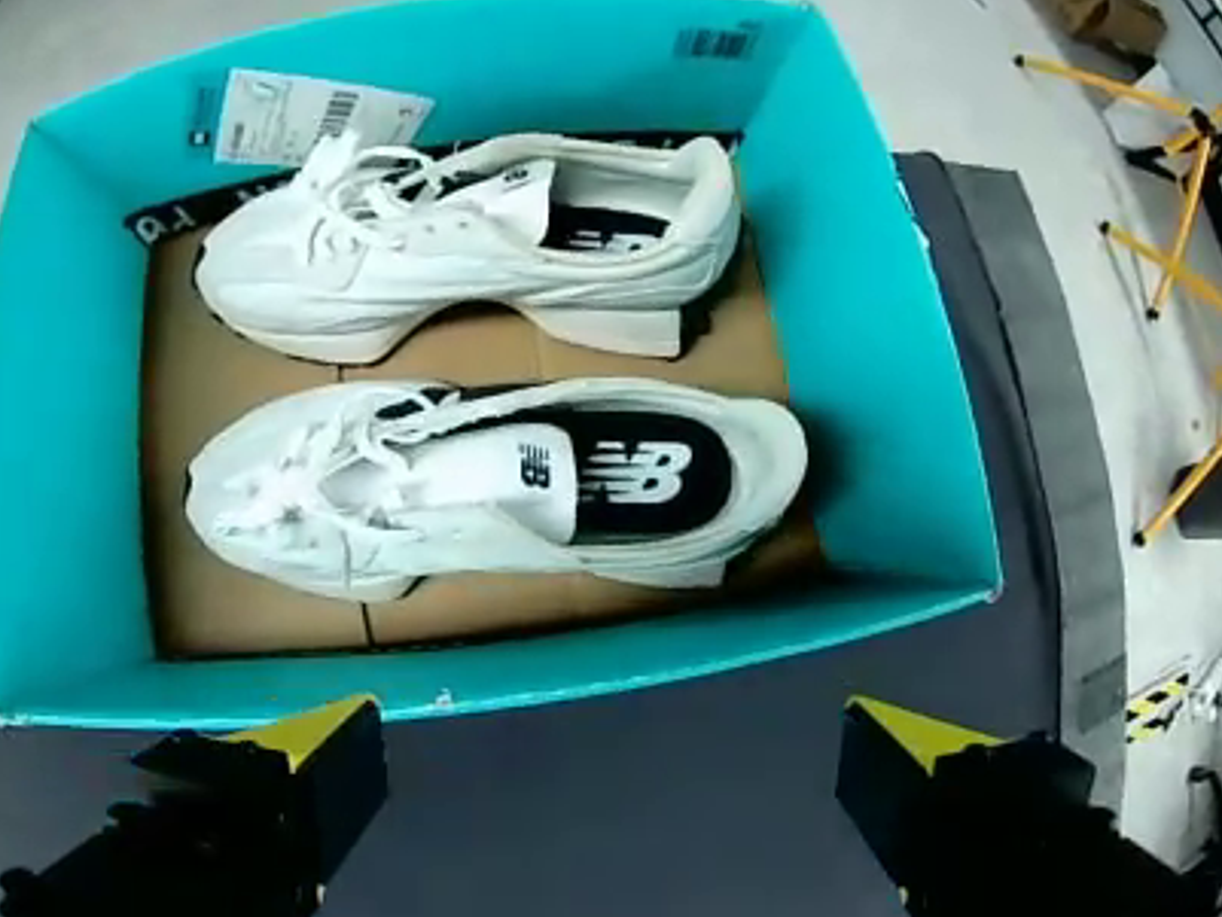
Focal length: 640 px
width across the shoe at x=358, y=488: 6.9 centimetres.
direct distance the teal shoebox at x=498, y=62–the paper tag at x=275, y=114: 11.6 centimetres.
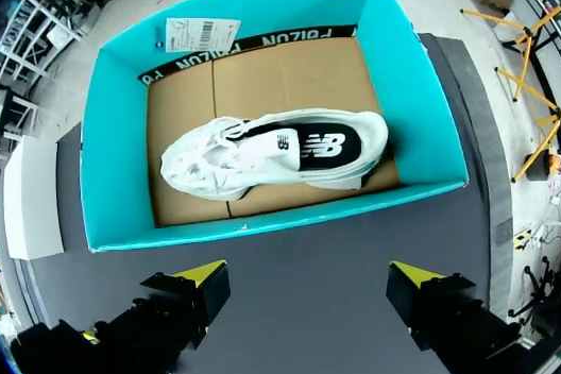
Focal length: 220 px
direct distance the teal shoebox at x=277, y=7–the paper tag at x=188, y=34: 13.4 centimetres.
